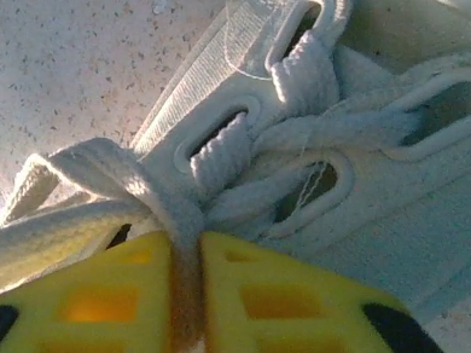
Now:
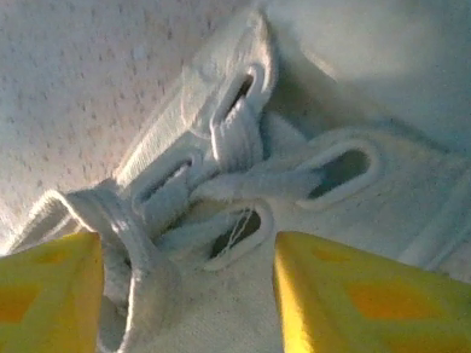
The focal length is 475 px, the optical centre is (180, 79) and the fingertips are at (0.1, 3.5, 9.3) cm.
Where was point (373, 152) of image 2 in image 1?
out of view
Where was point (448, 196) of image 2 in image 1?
out of view
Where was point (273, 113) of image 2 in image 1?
[347, 47]
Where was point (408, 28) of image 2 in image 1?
out of view
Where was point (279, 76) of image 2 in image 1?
[354, 3]
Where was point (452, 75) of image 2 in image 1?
out of view
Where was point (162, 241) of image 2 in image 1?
[216, 203]
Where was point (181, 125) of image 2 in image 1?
[225, 68]
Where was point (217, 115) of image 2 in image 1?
[275, 52]
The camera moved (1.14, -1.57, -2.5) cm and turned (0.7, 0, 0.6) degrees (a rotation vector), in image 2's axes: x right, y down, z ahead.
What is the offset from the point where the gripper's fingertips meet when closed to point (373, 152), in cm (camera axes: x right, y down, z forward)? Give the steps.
Match in image 1: out of view, so can't triangulate
Depth ≈ 11.1 cm
Right of the camera = (x − centre x) × depth ÷ focal length = (373 − 180) × 11.1 ÷ 475 = 4.5 cm
Down from the camera = (y − centre y) × depth ÷ focal length = (152 − 79) × 11.1 ÷ 475 = 1.7 cm
From the fingertips = (right, down, depth) − fingertips = (4.5, 1.7, 11.1) − (0.1, 3.5, 9.3) = (4.4, -1.8, 1.8) cm
Between the fingers? no
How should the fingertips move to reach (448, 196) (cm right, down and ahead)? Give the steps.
Match in image 1: out of view, so can't triangulate
Depth ≈ 10.4 cm
Right of the camera = (x − centre x) × depth ÷ focal length = (448 − 180) × 10.4 ÷ 475 = 5.9 cm
Down from the camera = (y − centre y) × depth ÷ focal length = (196 − 79) × 10.4 ÷ 475 = 2.6 cm
From the fingertips = (right, down, depth) − fingertips = (5.9, 2.6, 10.4) − (0.1, 3.5, 9.3) = (5.8, -0.9, 1.1) cm
Between the fingers? no
